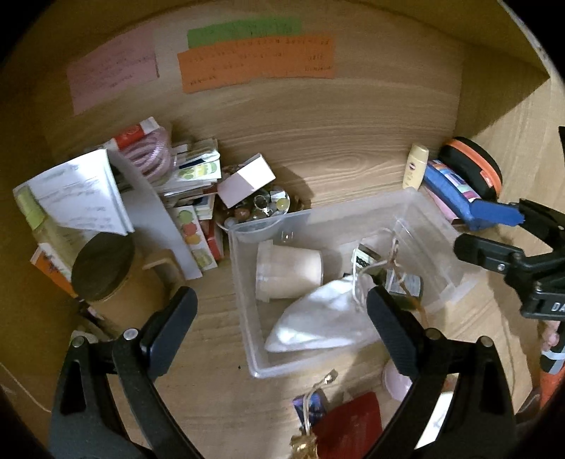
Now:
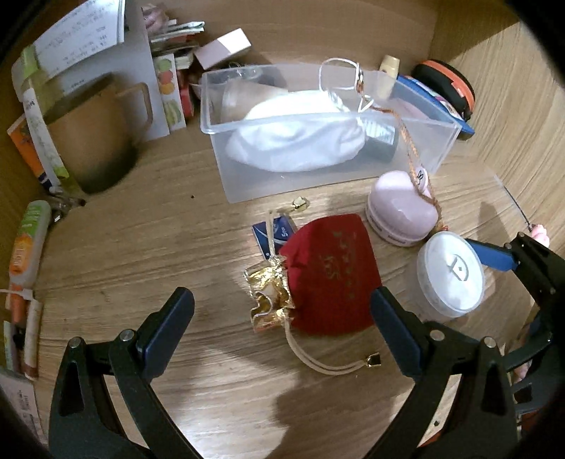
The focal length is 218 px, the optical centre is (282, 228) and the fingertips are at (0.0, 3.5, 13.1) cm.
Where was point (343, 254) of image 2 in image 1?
[356, 431]
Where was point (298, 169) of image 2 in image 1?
[329, 347]
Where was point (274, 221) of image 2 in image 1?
[308, 396]
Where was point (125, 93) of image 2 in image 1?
[153, 265]
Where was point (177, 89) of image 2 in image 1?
[203, 238]
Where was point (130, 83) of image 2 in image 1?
[153, 243]
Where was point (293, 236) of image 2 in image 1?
[323, 418]
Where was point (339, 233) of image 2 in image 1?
[355, 416]
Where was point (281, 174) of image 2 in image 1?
[314, 350]
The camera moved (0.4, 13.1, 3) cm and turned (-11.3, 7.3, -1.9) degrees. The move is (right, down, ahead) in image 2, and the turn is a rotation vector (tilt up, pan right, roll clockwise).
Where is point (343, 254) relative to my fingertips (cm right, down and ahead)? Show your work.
In image 1: (356, 431)
Lens distortion: too large to triangulate
Depth by eye ≈ 12.1 cm
Right of the camera = (x − centre x) × depth / focal length = (343 − 282) × 12.1 / 218 = 3.4 cm
Down from the camera = (y − centre y) × depth / focal length = (254 − 228) × 12.1 / 218 = 1.4 cm
Offset = (right, down, depth) − fingertips = (3.4, 1.4, 12.1) − (0.0, 3.5, 13.1) = (3.4, -2.1, -1.0) cm
Between the fingers? no
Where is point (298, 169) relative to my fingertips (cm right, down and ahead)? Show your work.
In image 1: (329, 347)
Lens distortion: too large to triangulate
Depth by eye ≈ 16.6 cm
Right of the camera = (x − centre x) × depth / focal length = (298 − 282) × 16.6 / 218 = 1.2 cm
Down from the camera = (y − centre y) × depth / focal length = (169 − 228) × 16.6 / 218 = -4.5 cm
Offset = (right, down, depth) − fingertips = (1.2, -4.5, 16.6) − (0.0, 3.5, 13.1) = (1.2, -8.0, 3.5) cm
Between the fingers? no
